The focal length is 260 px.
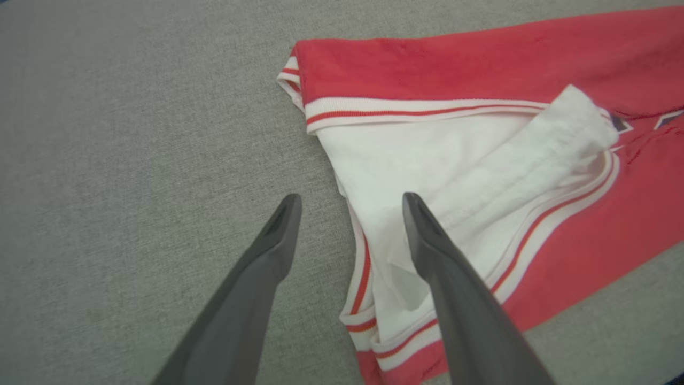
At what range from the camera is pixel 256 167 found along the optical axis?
15.2 cm

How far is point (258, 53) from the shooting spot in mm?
176

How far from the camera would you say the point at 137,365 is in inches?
4.90

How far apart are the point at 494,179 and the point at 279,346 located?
0.132 m

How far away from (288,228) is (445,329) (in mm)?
54

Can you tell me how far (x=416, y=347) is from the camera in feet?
0.386

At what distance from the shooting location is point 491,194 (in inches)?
4.62

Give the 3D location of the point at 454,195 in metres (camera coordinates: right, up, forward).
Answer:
(0.052, -0.006, 0.120)

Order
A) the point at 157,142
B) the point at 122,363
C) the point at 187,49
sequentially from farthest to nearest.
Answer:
the point at 187,49, the point at 157,142, the point at 122,363

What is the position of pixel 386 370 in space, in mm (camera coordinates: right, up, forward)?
(21, -86, 117)

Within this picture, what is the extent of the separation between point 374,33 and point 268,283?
17.5cm

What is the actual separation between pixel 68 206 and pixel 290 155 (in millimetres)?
136

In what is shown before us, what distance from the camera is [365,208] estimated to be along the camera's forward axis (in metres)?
0.129

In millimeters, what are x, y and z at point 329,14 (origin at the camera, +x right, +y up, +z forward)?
(-8, 123, 187)

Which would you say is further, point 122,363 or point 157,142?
point 157,142

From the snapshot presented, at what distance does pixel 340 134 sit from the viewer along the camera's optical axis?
14.5 centimetres

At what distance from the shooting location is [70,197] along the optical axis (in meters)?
0.149

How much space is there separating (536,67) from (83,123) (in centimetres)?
29.7

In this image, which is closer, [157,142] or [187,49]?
[157,142]

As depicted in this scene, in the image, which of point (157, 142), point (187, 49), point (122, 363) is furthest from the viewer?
point (187, 49)

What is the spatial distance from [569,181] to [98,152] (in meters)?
0.274

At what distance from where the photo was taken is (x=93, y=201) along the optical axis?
0.148 metres
